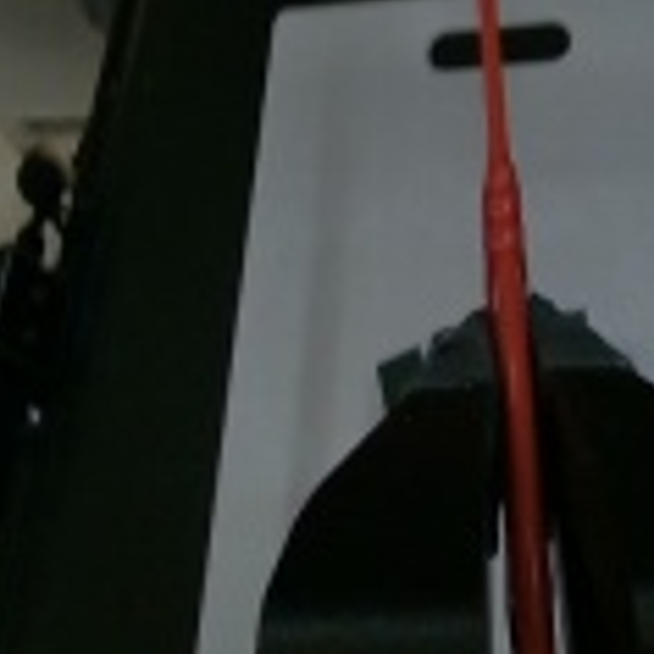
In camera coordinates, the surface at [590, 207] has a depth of 43.0cm.
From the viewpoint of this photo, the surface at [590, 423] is 9.7cm away.
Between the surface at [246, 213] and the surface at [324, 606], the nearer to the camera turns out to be the surface at [324, 606].
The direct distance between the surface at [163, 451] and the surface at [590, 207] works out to 23.4cm.
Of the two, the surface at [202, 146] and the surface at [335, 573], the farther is the surface at [202, 146].
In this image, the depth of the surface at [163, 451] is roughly 45.2cm.
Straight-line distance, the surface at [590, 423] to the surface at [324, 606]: 3.8cm.
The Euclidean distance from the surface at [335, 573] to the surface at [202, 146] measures 44.8cm.
